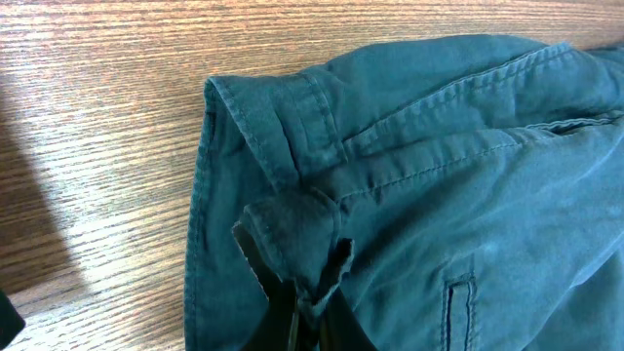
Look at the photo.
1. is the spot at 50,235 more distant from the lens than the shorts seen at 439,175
no
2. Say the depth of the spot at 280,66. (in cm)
12.4
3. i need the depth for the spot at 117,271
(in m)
0.100
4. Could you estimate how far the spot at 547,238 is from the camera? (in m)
0.146
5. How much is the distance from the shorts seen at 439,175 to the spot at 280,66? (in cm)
7.6
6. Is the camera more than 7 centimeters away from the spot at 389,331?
yes
